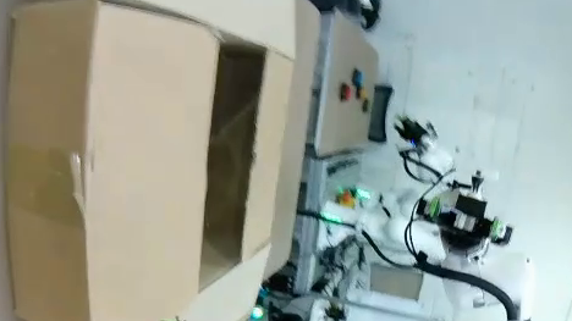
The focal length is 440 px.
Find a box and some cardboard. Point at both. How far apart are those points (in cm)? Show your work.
Box: at (148, 117), depth ≈ 30.4 cm
Cardboard: at (308, 18), depth ≈ 86.3 cm
Gap across the image ≈ 39.1 cm
Depth gap = 86.3 - 30.4 = 55.9 cm
Total distance = √(gap across the image² + depth gap²) = √(39.1² + 55.9²) = 68.2 cm
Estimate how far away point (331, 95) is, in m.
1.714
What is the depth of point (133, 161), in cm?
30.1
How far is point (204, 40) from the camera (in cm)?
34.5
